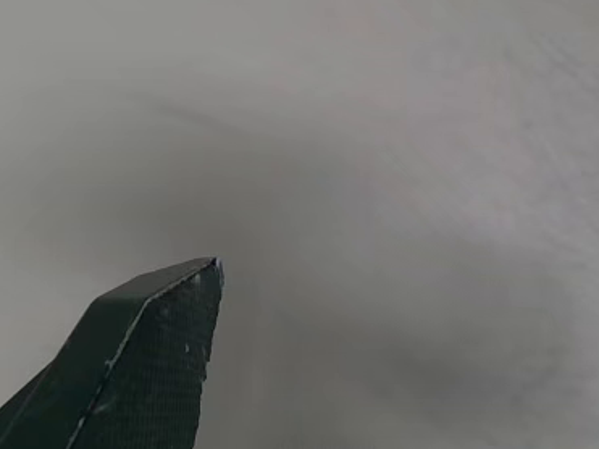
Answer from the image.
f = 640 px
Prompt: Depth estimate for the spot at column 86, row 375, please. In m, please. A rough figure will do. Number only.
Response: 0.07

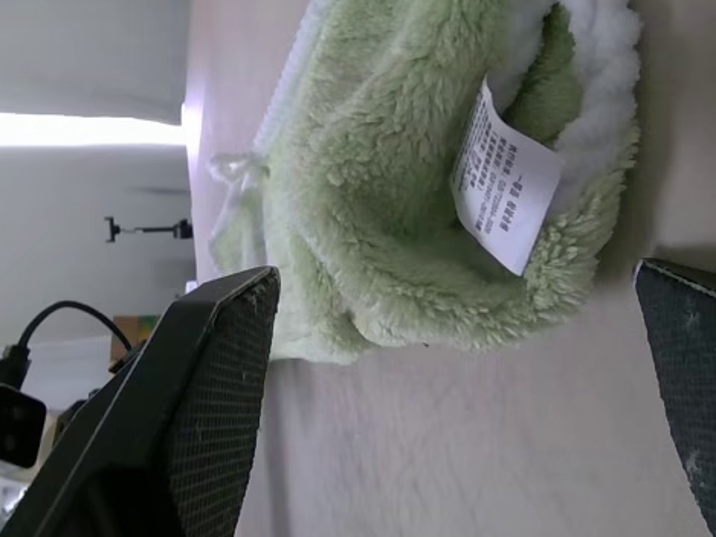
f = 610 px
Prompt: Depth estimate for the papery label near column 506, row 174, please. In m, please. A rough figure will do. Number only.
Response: 0.09

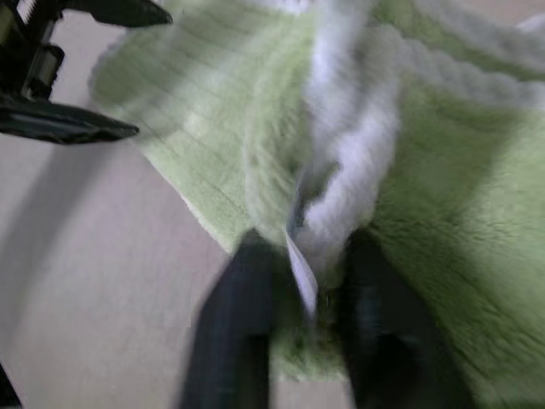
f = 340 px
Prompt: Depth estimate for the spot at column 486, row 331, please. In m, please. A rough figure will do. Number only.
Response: 0.07

